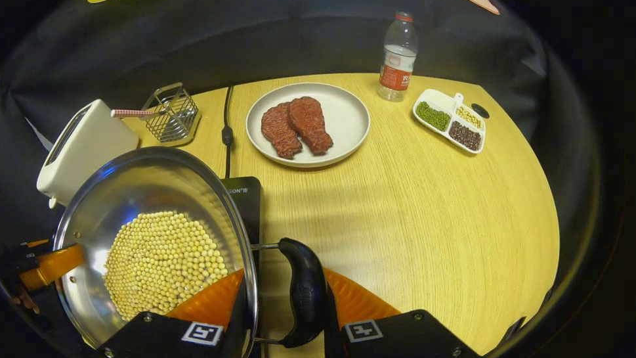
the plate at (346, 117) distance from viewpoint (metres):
0.365
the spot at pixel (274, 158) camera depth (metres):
0.295
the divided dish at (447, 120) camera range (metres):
0.349
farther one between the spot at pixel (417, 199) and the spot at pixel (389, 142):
spot at pixel (389, 142)
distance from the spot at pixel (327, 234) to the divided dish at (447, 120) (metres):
0.340
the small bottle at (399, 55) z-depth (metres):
0.299
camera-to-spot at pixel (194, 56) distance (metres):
0.345
